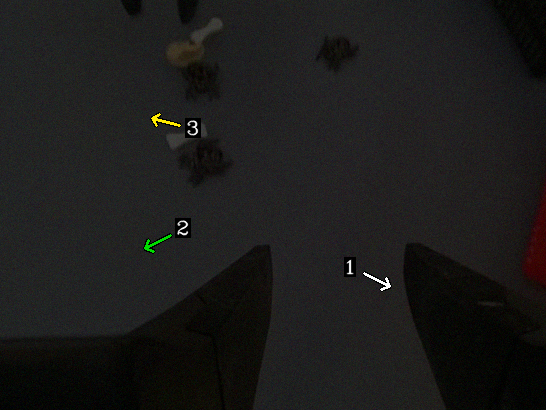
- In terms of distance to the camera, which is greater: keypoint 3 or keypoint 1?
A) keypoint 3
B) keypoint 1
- A) keypoint 3
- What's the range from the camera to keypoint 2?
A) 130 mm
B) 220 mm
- B) 220 mm
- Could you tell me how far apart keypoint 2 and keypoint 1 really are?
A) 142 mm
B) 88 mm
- A) 142 mm
